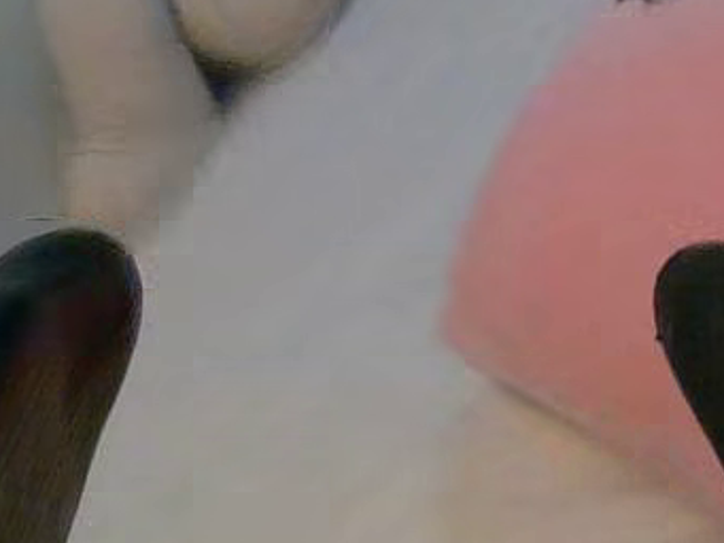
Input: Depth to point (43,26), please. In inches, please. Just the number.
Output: 39.0
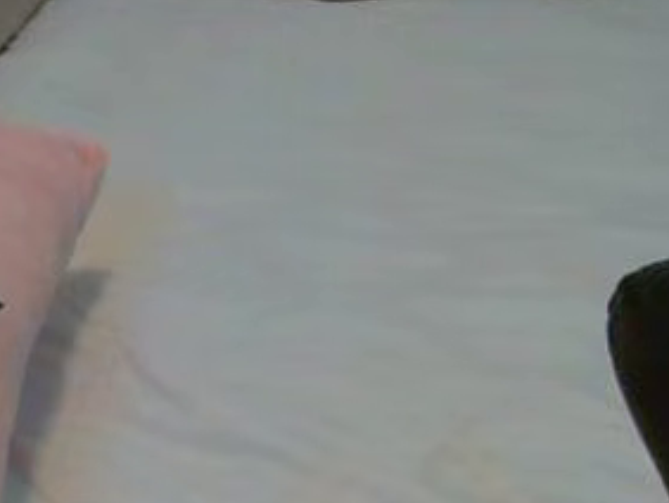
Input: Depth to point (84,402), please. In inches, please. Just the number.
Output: 17.2
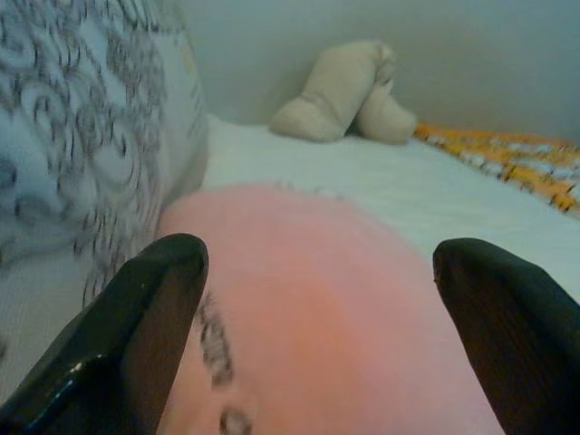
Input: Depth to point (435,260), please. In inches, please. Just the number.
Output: 4.2
